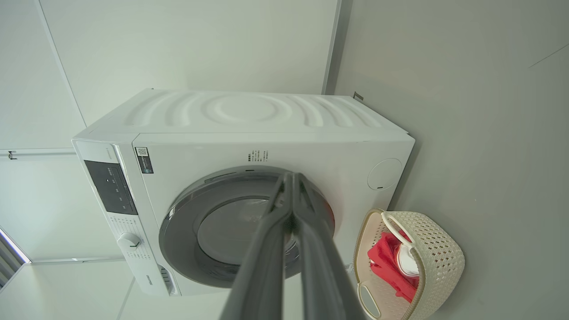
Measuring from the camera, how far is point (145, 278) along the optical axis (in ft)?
1.909

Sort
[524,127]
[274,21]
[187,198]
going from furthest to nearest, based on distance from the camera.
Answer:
[274,21] → [187,198] → [524,127]

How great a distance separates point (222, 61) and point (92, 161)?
696mm

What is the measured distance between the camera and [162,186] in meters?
0.434

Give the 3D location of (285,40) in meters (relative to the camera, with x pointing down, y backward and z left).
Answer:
(-0.510, -0.936, -0.016)

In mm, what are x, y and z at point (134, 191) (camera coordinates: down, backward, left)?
(64, -432, 290)

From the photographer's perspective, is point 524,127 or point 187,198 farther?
point 187,198

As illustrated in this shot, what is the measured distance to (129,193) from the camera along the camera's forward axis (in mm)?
434

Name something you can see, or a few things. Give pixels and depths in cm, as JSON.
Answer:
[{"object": "door", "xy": [178, 231], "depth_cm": 46.6}]

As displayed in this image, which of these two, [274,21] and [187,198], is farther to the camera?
[274,21]

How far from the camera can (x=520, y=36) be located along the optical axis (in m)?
0.293

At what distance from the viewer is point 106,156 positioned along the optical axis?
385 mm

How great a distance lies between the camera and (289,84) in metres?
1.036

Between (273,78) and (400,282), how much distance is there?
2.928 feet

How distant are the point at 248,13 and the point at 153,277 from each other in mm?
967

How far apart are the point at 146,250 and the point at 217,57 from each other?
767mm

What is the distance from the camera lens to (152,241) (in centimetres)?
51.2

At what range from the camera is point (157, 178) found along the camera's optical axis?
42.2 centimetres
